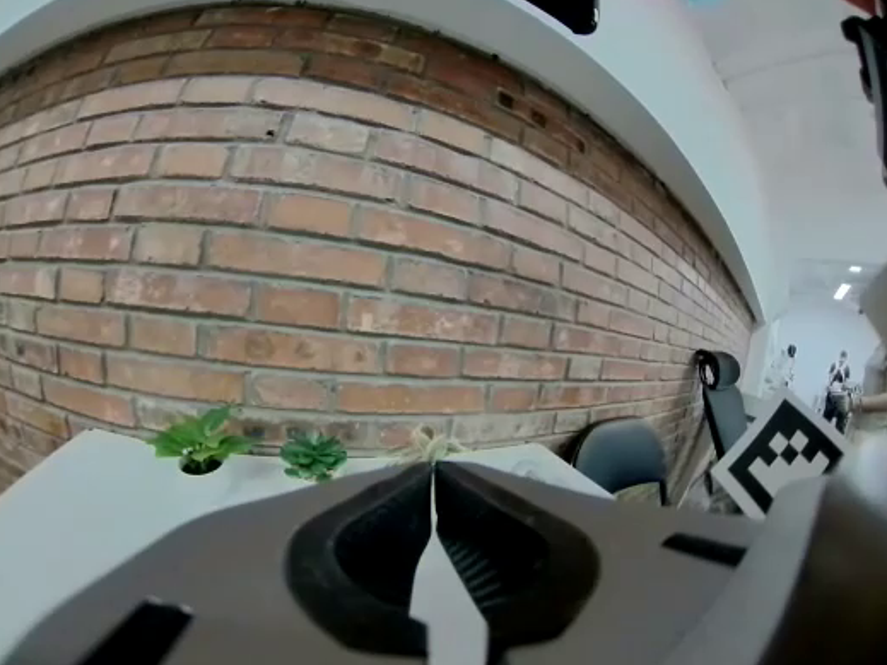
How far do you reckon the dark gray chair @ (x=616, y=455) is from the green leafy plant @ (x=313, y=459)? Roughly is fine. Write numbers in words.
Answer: Sixty-two centimetres.
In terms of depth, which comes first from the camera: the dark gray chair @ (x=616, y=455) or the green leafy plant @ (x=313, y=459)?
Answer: The green leafy plant.
